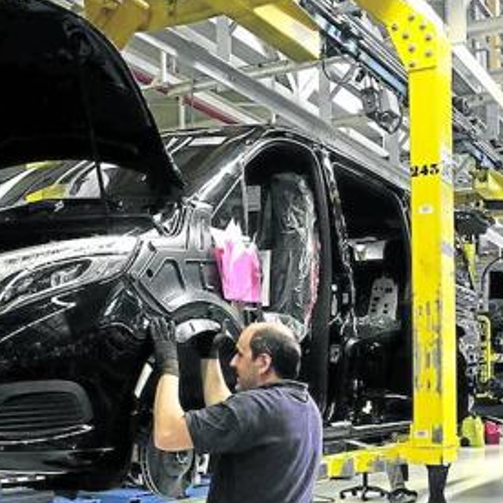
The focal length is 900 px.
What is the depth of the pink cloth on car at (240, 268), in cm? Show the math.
Endpoints: (231, 221), (248, 304)
Real span ≈ 30.6 cm
Apparent span = √((248 − 231)² + (304 − 221)²) = 85 px
Distance from the camera = focal length × real span ÷ apparent span = 900 × 30.6 ÷ 85 = 324.0 cm
